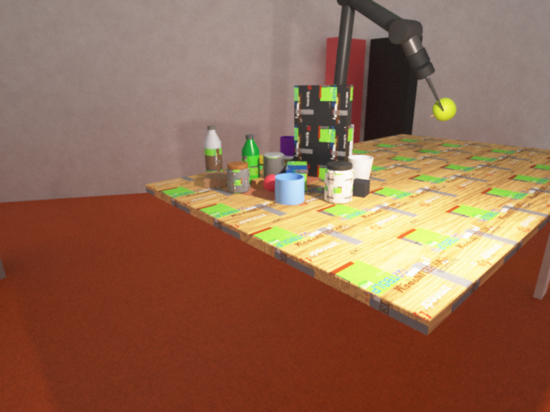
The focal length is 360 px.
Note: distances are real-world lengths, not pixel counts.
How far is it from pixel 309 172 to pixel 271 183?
0.851 feet

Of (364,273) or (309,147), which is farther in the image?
(309,147)

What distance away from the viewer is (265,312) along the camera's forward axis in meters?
1.85

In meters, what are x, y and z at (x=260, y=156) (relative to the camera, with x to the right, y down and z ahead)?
(-0.065, -0.216, 1.584)

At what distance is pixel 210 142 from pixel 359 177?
0.55 meters

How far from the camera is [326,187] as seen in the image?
1.07 meters

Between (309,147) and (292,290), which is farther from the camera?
(292,290)

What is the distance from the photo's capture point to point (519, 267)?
224.9 centimetres

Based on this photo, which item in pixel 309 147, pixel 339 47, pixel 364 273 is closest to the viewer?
pixel 364 273

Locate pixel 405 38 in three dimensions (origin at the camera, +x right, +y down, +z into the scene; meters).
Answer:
(0.408, -0.521, 1.120)

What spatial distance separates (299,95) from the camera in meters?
1.30

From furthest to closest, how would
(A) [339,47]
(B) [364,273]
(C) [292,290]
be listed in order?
(C) [292,290]
(A) [339,47]
(B) [364,273]

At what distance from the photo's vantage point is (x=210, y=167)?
4.423 feet

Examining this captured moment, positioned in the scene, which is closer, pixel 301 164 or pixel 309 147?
pixel 301 164

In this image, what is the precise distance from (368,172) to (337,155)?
130 millimetres

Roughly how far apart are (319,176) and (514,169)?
804 mm

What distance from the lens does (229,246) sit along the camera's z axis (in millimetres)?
2594

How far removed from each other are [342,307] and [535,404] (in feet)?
2.78

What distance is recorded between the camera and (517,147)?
1904 millimetres

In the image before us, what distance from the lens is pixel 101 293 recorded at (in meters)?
2.03

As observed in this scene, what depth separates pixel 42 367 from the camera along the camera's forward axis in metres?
1.51

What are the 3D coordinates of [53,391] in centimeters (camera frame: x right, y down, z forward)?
(-85.4, 71.8, 139.1)

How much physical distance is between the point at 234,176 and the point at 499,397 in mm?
1272
